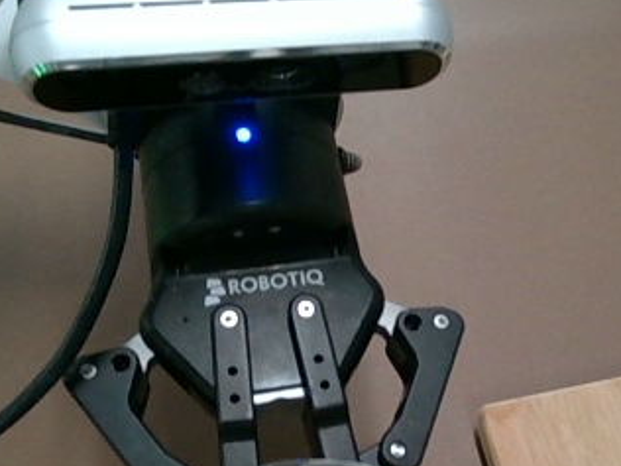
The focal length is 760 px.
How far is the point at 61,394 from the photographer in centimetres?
39.0

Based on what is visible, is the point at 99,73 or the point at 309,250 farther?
the point at 309,250

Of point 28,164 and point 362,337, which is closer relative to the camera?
point 362,337

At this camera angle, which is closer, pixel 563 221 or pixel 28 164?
pixel 563 221

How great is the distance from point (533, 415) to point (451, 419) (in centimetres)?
4.1

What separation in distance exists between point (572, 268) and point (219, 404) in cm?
25.3

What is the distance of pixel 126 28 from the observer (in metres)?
0.203

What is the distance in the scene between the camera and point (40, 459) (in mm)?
368

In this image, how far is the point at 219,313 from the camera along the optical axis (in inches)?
9.24

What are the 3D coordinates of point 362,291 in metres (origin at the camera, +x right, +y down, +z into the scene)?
(0.017, 0.019, 0.239)

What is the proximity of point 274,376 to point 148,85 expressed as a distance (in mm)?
89

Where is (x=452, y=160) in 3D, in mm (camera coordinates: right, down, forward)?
(88, -44, 469)

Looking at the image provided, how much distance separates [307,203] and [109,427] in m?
0.091

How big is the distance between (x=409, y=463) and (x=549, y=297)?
0.206 meters

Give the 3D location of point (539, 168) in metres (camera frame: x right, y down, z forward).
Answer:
(0.138, -0.039, 0.455)

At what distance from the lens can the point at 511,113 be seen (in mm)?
490

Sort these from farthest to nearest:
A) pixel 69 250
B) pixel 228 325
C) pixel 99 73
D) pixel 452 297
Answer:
pixel 69 250 > pixel 452 297 > pixel 228 325 > pixel 99 73

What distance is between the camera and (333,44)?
20.8 cm

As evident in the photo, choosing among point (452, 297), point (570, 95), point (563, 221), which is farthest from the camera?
point (570, 95)

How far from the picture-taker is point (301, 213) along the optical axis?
23.9 centimetres

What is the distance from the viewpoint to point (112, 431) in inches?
8.97

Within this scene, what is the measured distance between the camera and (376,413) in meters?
0.361

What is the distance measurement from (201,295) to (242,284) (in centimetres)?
1.3
